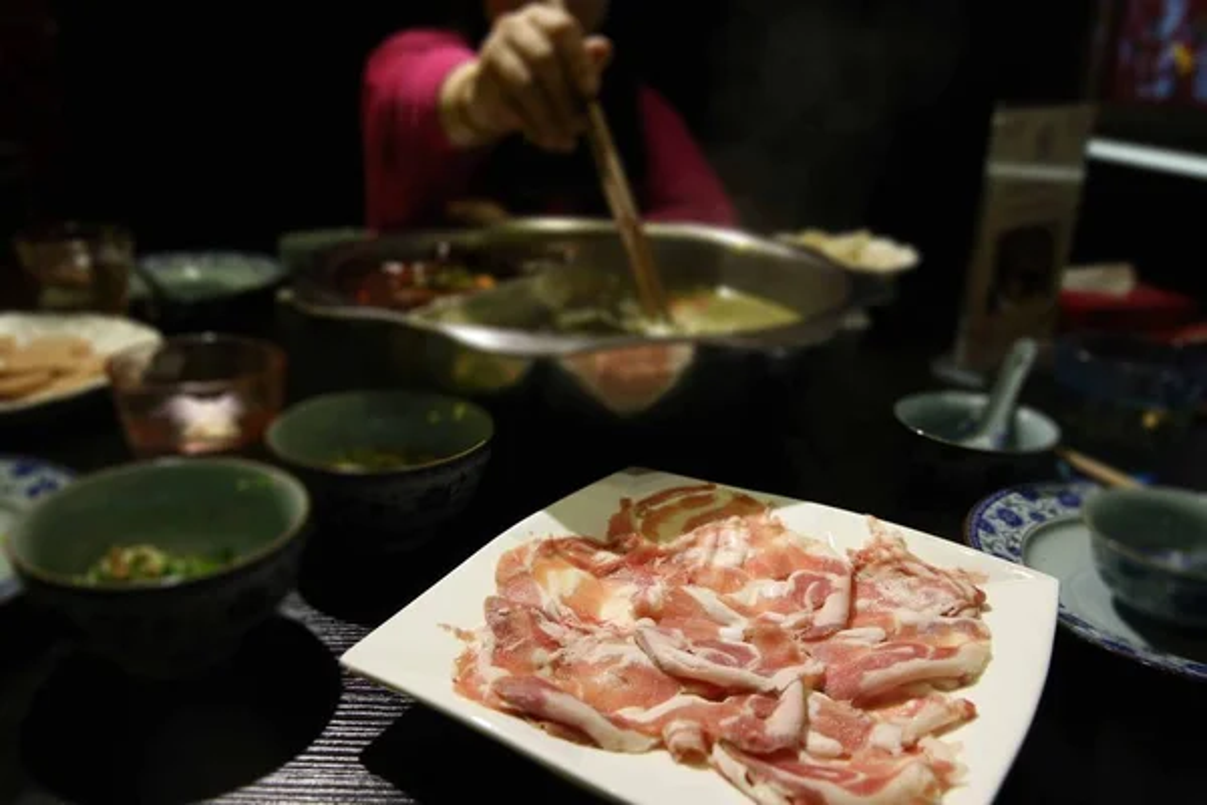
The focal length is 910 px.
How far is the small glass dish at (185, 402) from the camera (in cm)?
50.8
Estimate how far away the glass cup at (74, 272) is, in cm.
72.5
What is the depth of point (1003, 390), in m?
0.581
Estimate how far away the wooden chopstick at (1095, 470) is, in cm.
57.6
